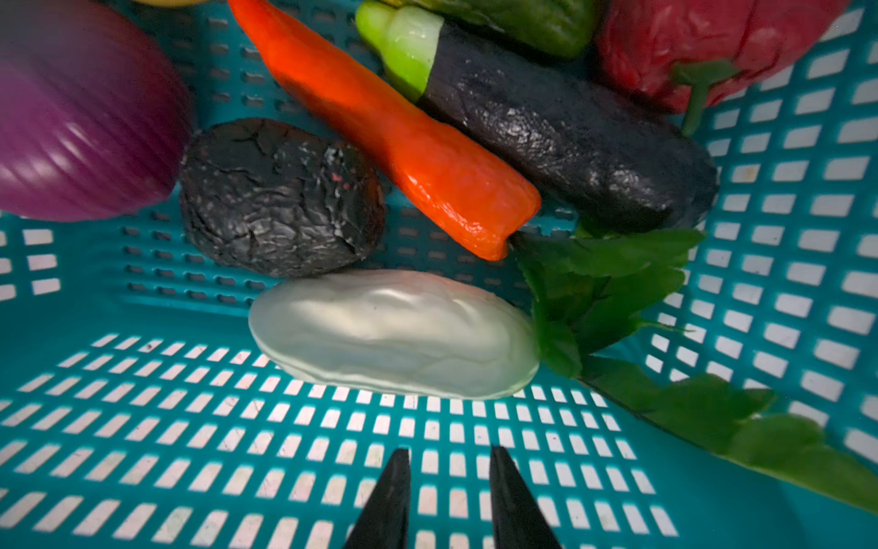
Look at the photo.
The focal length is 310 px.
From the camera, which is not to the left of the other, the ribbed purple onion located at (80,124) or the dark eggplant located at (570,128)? the dark eggplant
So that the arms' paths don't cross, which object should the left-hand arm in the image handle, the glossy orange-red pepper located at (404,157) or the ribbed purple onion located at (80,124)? the ribbed purple onion
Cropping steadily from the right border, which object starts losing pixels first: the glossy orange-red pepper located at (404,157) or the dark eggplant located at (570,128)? the dark eggplant
